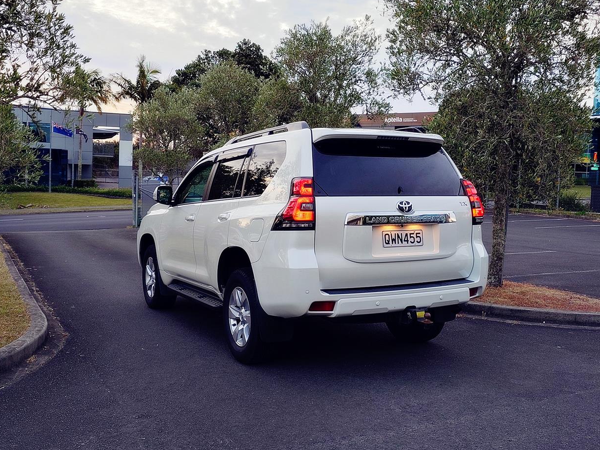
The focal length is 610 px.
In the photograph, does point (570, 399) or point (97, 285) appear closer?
point (570, 399)

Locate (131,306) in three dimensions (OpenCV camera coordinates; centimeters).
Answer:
(-226, 109, 821)

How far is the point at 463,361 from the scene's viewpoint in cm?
557

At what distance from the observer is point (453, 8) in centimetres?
807

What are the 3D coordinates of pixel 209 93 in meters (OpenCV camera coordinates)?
(-3.78, -5.48, 25.45)

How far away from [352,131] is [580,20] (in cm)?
509

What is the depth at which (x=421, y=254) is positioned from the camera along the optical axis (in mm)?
5115

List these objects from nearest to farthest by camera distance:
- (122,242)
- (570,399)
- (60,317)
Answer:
(570,399), (60,317), (122,242)

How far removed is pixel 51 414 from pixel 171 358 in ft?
4.96

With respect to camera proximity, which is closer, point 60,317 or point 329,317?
point 329,317

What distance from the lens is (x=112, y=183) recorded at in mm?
57754

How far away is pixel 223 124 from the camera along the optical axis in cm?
2587

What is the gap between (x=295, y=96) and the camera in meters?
18.1

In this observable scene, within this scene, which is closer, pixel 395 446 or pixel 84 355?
pixel 395 446

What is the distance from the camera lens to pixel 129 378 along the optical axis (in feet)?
16.6

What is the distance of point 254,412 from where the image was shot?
4.28 meters

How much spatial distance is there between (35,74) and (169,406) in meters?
4.37

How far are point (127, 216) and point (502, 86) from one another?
2487 centimetres

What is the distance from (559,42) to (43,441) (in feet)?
25.3

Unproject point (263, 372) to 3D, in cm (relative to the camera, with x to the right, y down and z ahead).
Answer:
(-31, 126, 521)

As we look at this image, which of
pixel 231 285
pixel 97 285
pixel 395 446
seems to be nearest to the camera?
pixel 395 446

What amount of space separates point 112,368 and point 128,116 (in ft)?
167

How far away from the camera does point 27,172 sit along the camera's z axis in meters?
8.41
